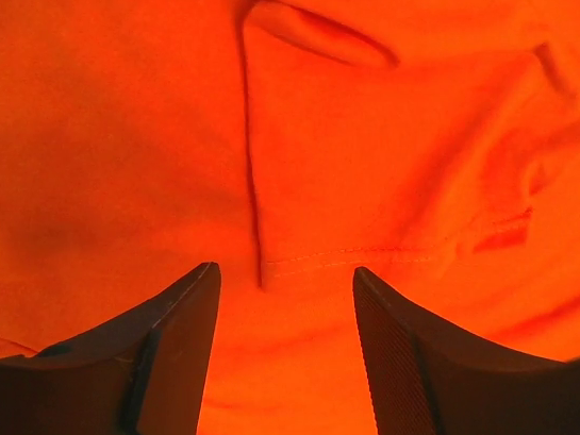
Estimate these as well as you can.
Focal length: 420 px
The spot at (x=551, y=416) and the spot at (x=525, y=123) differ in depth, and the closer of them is the spot at (x=551, y=416).
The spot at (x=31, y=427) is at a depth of 4.9 cm.
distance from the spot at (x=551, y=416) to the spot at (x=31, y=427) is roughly 5.9 cm
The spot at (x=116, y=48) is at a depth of 13.4 cm.
